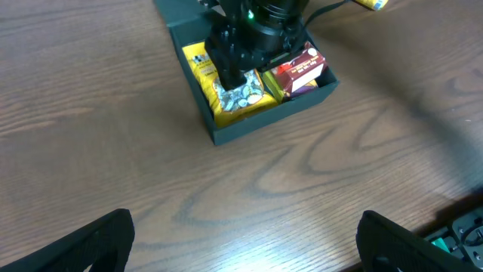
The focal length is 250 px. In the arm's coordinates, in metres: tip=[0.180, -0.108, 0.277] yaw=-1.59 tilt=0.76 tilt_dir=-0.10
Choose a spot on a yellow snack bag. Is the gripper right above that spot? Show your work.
Yellow snack bag: pixel (235, 104)
Where the gripper would land: (226, 215)
Gap right in the image ≈ 0.008 m
Gap up in the image ≈ 0.166 m
Image right, in the arm's axes = (cos(yaw), sin(yaw)) = (cos(-1.59), sin(-1.59)) = (-0.019, -1.000)
Image up, in the arm's axes = (-sin(yaw), cos(yaw)) = (1.000, -0.019)
Move = gap right × image right + gap up × image up = 0.008 × (-0.019, -1.000) + 0.166 × (1.000, -0.019) = (0.166, -0.011) m
New position = tip + move = (0.180, -0.108) + (0.166, -0.011) = (0.346, -0.119) m
Length of the move = √(0.166² + (-0.011)²) = 0.166 m
Lined up (within 0.02 m)? 0.166 ≥ 0.02, so no
